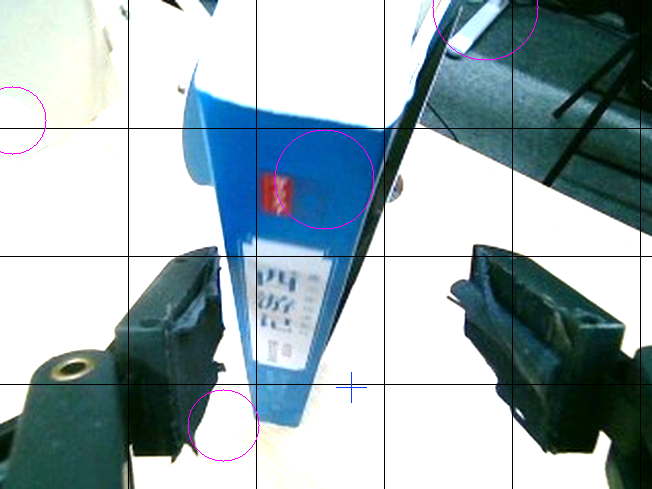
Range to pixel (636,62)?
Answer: 93.4 cm.
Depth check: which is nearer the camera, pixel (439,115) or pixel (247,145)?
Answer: Pixel (247,145).
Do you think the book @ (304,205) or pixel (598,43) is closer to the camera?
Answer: The book @ (304,205).
